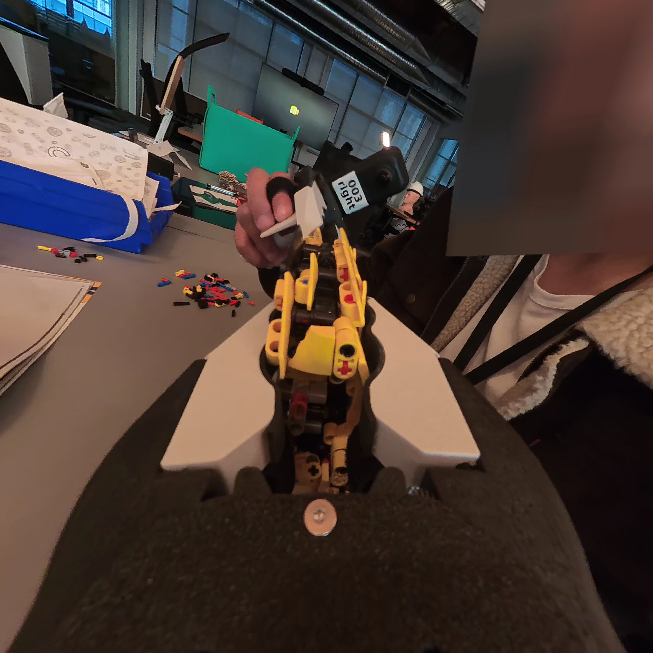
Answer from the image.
How far from the camera would you say the point at (404, 15) is?

Its depth is about 405.6cm.

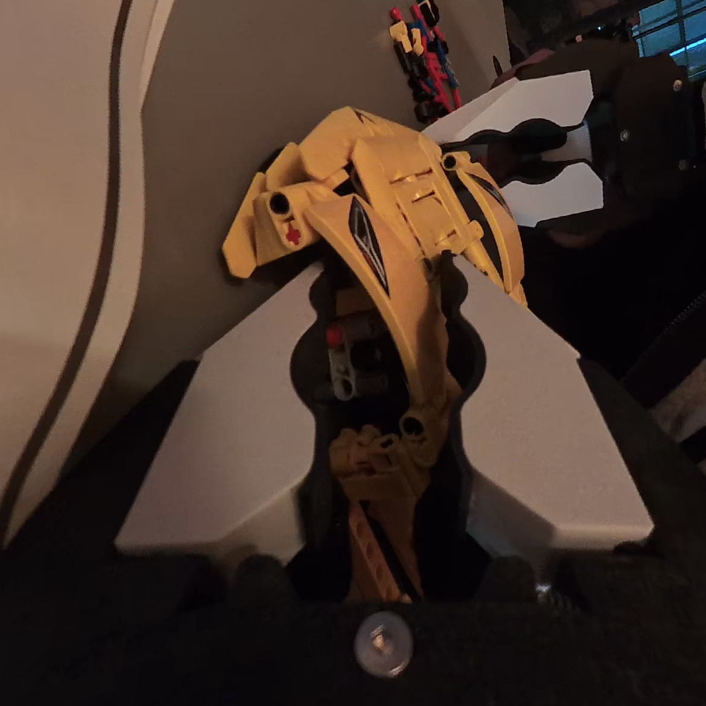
How far from the camera would you say the point at (84, 661) is?

Its depth is about 5.8cm.

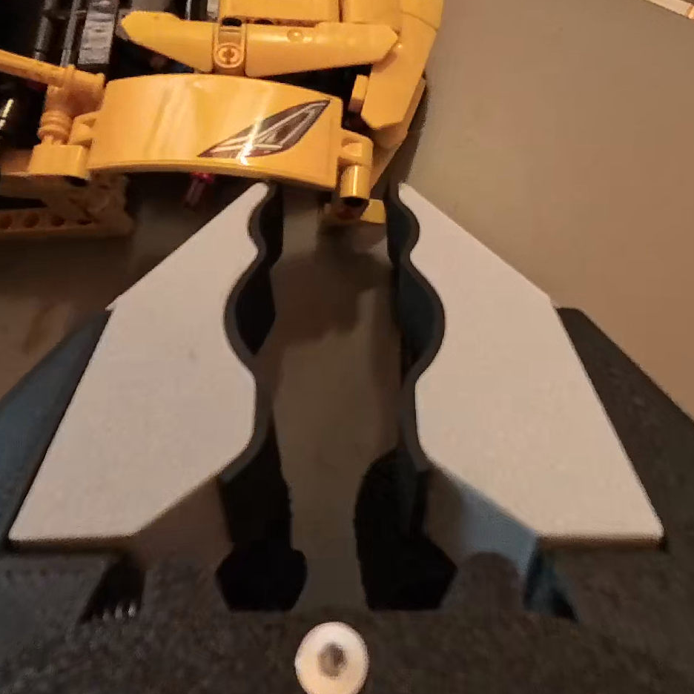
How far from the camera would you say the grey table seen at (633, 194) is?

Its depth is about 16.4cm.

